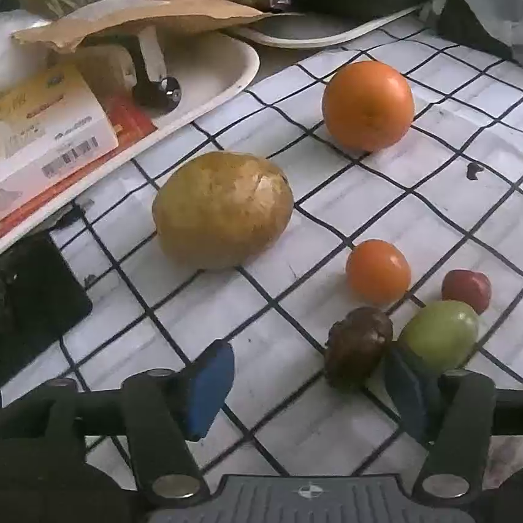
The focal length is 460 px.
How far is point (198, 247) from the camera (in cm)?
18.9
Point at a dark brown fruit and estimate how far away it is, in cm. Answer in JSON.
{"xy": [357, 346], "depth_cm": 16.5}
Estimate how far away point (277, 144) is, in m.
0.271
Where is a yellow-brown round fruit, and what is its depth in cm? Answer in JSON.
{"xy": [222, 209], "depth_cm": 18.5}
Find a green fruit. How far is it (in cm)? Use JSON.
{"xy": [440, 333], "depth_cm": 16.4}
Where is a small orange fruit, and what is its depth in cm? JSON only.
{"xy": [377, 271], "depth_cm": 18.8}
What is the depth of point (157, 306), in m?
0.209
